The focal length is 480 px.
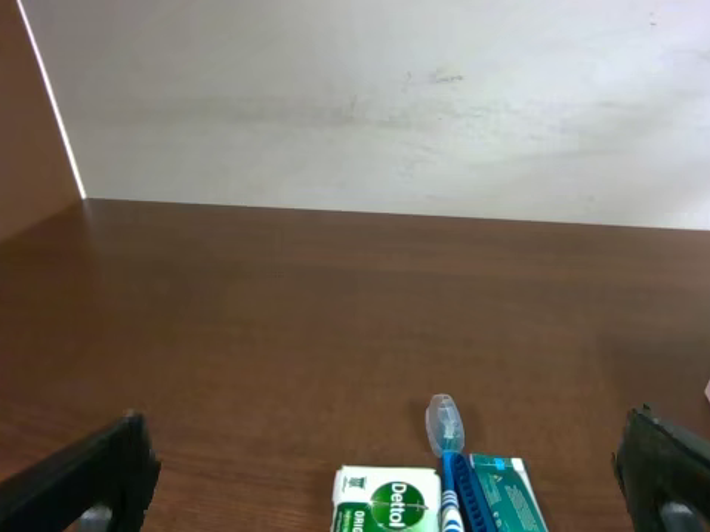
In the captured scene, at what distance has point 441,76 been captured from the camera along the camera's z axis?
543 millimetres

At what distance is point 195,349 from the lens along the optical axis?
404mm

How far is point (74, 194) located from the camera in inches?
28.65

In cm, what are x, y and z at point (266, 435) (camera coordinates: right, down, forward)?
(-5.7, 11.1, 31.9)

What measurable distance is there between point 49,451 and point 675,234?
0.646 meters

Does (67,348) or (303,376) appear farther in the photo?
(67,348)

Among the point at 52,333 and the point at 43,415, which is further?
the point at 52,333

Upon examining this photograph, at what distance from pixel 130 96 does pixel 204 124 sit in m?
0.104

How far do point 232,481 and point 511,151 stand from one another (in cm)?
46.3

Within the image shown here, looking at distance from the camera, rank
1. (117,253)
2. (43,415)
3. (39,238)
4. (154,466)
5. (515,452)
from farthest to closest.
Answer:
1. (39,238)
2. (117,253)
3. (43,415)
4. (515,452)
5. (154,466)

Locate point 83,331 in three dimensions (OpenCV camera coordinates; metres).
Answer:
(-0.236, 0.057, 0.434)

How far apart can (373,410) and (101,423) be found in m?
0.185

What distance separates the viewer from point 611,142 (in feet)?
1.750

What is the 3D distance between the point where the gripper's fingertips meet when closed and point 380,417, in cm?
24.2

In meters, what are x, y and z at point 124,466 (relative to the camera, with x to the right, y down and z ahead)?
(-0.041, 0.036, 0.088)

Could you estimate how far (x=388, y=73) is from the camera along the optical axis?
55.6 centimetres

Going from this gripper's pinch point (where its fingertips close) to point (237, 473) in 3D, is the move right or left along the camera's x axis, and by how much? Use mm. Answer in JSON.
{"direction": "left", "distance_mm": 77}

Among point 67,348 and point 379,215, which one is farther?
point 379,215

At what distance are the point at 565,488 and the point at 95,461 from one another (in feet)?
0.885

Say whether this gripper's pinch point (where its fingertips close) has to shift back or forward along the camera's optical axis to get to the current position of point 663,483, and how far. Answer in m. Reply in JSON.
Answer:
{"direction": "back", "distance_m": 0.018}

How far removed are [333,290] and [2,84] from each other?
49.6 centimetres

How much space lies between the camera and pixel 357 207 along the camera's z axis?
0.648m

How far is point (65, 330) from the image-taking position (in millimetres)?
438

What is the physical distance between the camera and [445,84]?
21.48 inches

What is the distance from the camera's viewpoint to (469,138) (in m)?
0.569

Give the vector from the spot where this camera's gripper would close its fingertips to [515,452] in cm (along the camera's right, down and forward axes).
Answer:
(9.5, 8.4, 19.9)

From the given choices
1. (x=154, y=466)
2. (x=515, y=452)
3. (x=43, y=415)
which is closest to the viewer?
(x=154, y=466)
